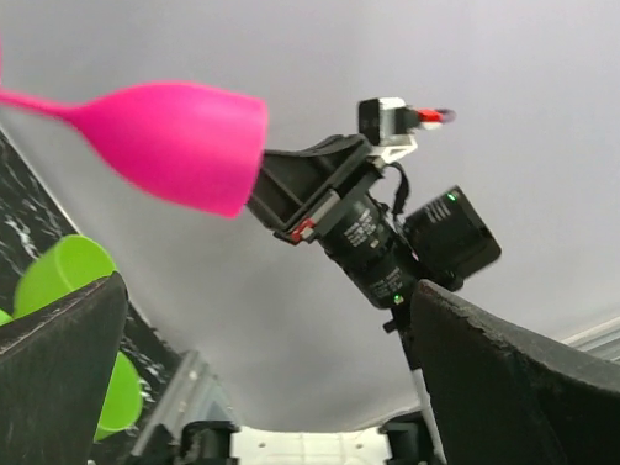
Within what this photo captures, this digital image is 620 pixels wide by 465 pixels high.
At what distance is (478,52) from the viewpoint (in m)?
0.659

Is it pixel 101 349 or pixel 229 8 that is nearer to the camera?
pixel 101 349

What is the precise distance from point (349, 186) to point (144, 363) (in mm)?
527

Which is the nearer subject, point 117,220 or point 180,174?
point 180,174

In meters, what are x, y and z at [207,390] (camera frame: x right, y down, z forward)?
(-0.182, 0.281, 0.850)

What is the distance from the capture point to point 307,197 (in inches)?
14.67

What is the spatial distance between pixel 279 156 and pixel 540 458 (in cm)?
30.7

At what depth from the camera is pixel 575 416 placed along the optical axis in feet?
0.231

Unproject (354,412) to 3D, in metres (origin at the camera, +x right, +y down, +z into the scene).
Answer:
(0.079, 0.325, 0.883)

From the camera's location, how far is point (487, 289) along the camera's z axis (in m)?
0.774

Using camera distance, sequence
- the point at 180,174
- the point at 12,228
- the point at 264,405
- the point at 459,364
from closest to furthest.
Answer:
the point at 459,364 < the point at 180,174 < the point at 12,228 < the point at 264,405

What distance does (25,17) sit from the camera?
27.81 inches

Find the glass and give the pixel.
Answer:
(163, 143)

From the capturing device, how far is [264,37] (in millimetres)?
683

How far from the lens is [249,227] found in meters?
0.780

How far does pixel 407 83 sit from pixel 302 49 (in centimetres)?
15.4

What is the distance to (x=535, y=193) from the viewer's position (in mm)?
718

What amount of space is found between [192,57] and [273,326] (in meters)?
0.458
